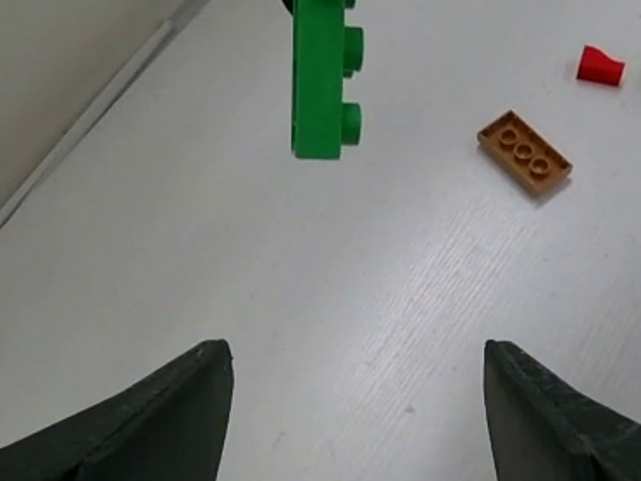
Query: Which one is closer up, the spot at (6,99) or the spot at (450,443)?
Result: the spot at (450,443)
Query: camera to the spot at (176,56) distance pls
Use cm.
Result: 57.6 centimetres
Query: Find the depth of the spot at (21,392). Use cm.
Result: 45.9 centimetres
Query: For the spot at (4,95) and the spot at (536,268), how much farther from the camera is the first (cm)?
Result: 8.3 centimetres
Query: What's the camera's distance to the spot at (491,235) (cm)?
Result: 45.1 centimetres
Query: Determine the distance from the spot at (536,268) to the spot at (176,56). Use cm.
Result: 34.1 centimetres
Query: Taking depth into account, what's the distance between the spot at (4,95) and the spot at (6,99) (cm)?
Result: 0.3 centimetres
